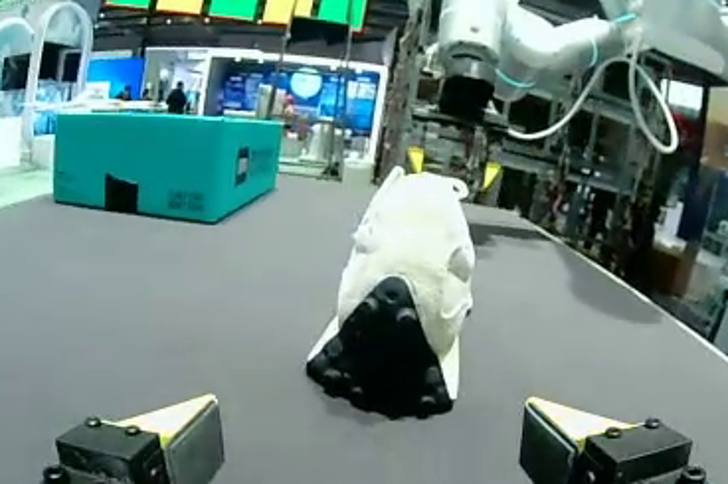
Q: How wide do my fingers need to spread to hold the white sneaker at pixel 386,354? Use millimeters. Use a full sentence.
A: The estimated width of the white sneaker at pixel 386,354 is 74 mm.
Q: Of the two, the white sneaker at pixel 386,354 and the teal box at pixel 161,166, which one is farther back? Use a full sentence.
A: Comparing the white sneaker at pixel 386,354 with the teal box at pixel 161,166, the object at greater depth is the teal box.
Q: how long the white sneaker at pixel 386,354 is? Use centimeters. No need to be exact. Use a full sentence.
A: The physical length of the white sneaker at pixel 386,354 comes to roughly 13 cm.
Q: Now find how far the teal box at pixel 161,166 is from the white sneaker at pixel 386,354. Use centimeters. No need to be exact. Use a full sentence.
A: The 3D distance between the white sneaker at pixel 386,354 and the teal box at pixel 161,166 comes to 44 cm.
